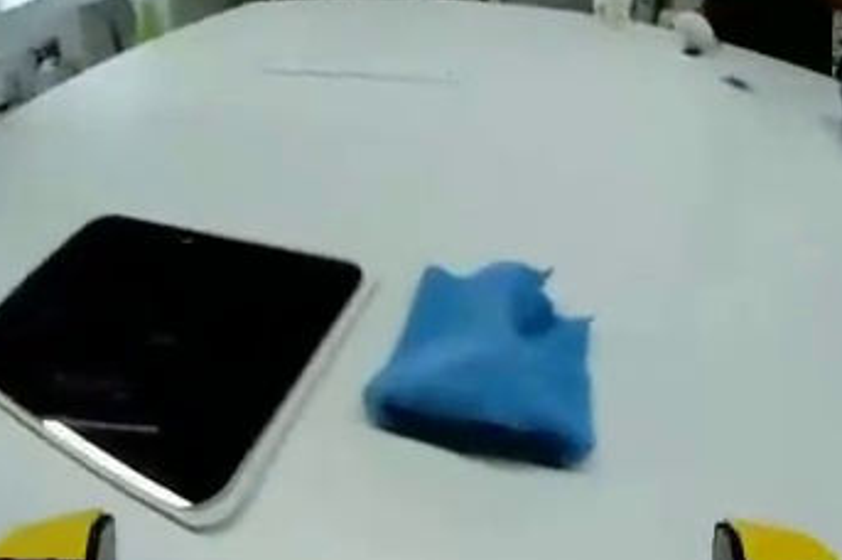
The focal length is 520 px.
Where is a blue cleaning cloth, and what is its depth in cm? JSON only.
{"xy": [484, 374], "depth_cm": 19.7}
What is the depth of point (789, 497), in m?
0.160
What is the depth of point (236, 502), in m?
0.176
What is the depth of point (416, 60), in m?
0.609
